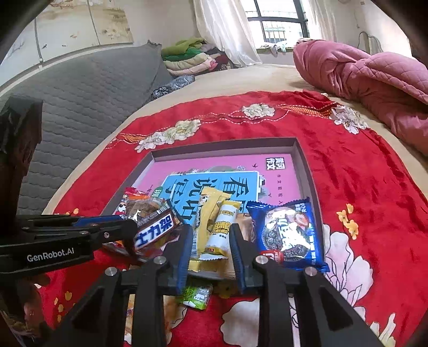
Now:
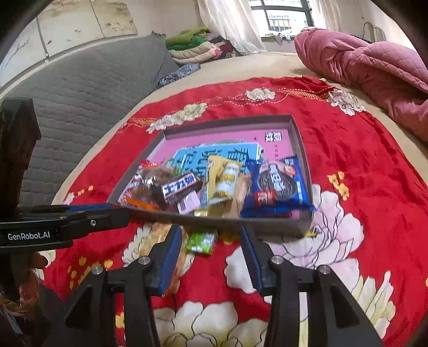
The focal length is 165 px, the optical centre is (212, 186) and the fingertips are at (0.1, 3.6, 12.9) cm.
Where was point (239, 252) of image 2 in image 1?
[237, 308]
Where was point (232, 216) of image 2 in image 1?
[229, 272]
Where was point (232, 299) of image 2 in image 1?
out of view
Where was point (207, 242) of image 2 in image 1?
[201, 298]
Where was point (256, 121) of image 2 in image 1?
[255, 145]
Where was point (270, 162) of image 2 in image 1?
[277, 208]
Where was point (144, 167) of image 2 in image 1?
[129, 196]
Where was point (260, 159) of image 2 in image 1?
[261, 193]
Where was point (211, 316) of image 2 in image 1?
out of view
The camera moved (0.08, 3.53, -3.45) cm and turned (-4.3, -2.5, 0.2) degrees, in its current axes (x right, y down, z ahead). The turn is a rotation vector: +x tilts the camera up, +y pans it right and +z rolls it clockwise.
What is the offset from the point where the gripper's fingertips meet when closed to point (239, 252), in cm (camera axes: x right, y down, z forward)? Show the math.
In image 1: (237, 308)
Lens distortion: too large to triangulate
Estimated depth ≈ 16.5 cm
Right of the camera ≈ 2.9 cm
Down from the camera ≈ 7.1 cm
Offset = (right, down, depth) − fingertips = (2.9, 7.1, 16.5) − (0.1, 3.6, 12.9) = (2.8, 3.5, 3.6) cm
Would closing now pinch that exact spot? no
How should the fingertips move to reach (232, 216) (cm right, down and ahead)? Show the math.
In image 1: (229, 272)
Lens distortion: too large to triangulate
Estimated depth ≈ 17.3 cm
Right of the camera = (x − centre x) × depth ÷ focal length = (232 − 212) × 17.3 ÷ 165 = 2.1 cm
Down from the camera = (y − centre y) × depth ÷ focal length = (216 − 186) × 17.3 ÷ 165 = 3.1 cm
Offset = (right, down, depth) − fingertips = (2.1, 3.1, 17.3) − (0.1, 3.6, 12.9) = (2.0, -0.5, 4.4) cm
Would closing now pinch that exact spot? no
